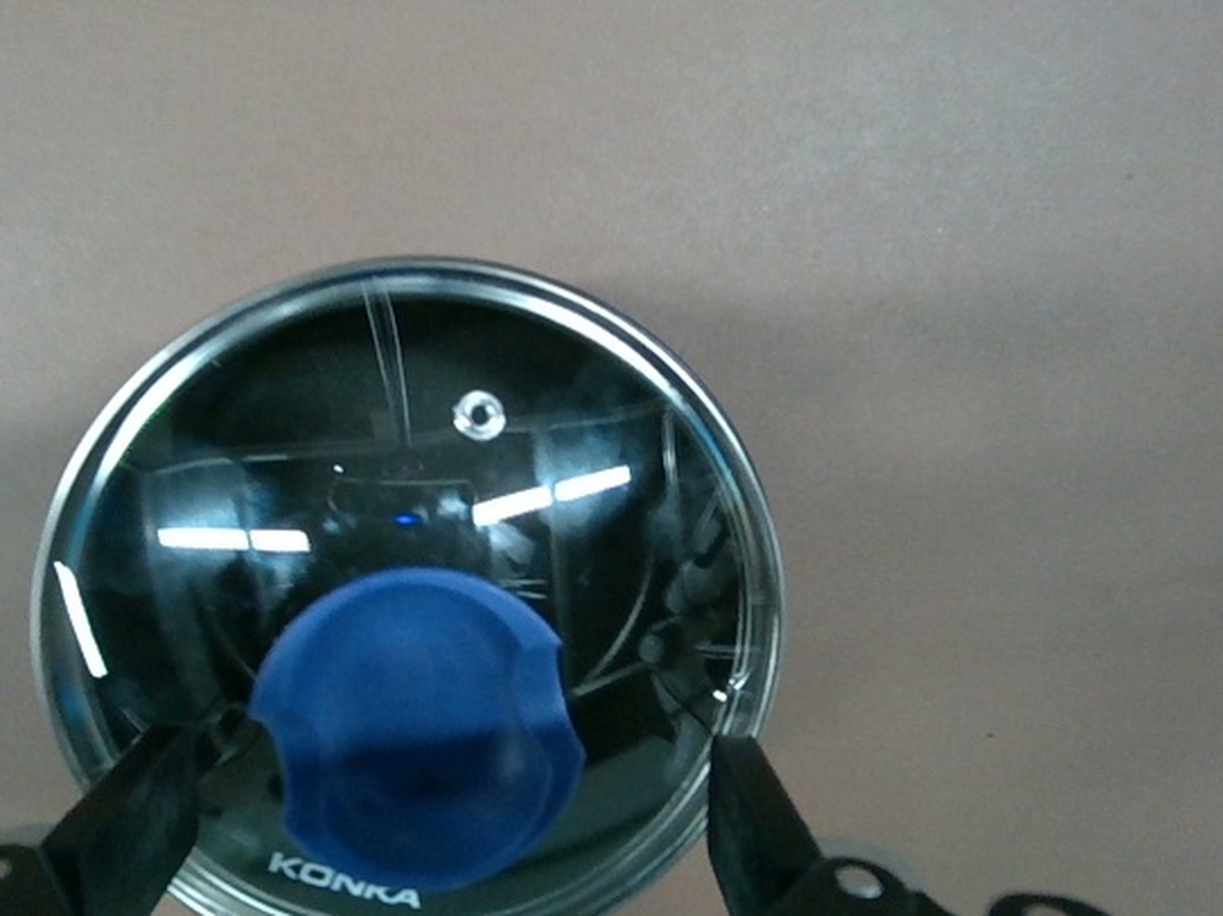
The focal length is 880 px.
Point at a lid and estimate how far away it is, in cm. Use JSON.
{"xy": [414, 511], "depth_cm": 19.8}
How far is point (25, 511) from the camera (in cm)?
27.5
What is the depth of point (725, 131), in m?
0.275
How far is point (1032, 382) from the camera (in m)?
0.295
